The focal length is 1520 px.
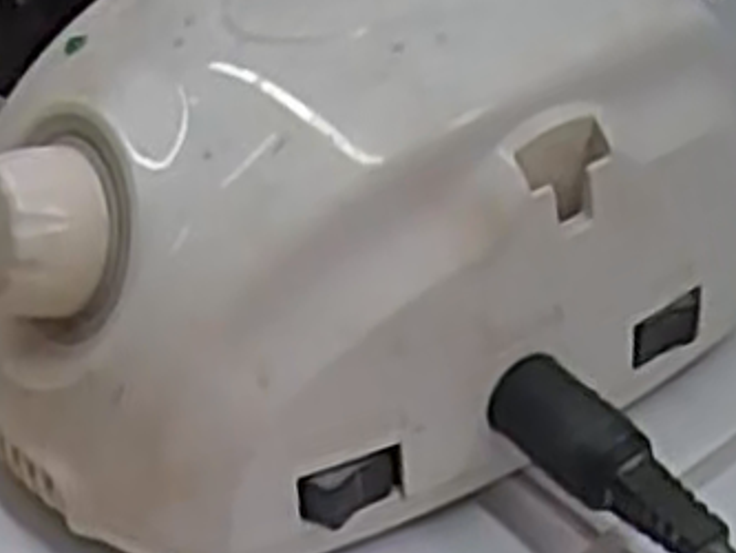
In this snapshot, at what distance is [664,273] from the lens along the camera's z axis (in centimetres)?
27.9

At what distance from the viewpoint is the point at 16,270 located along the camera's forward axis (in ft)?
0.802

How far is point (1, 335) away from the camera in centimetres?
27.3

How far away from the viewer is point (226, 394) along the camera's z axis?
0.243 m

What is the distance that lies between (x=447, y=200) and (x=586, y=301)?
3.7 centimetres

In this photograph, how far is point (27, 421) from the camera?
0.263 metres

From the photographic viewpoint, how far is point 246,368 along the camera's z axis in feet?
0.794

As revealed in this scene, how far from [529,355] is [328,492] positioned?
4.2 centimetres

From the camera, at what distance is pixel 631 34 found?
0.856ft

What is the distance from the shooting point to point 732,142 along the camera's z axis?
284 millimetres

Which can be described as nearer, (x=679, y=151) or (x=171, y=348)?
(x=171, y=348)

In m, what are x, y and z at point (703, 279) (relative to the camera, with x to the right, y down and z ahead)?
(0.064, 0.001, 0.288)

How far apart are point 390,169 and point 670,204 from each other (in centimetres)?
5.8

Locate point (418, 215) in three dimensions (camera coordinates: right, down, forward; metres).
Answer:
(0.008, -0.010, 0.246)

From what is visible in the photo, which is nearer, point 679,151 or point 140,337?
point 140,337

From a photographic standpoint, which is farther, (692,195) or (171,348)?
(692,195)

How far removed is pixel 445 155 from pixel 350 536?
0.228 feet

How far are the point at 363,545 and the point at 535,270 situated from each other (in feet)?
0.194

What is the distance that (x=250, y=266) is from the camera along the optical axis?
239mm

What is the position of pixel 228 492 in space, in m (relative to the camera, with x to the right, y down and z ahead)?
(-0.023, 0.035, 0.249)
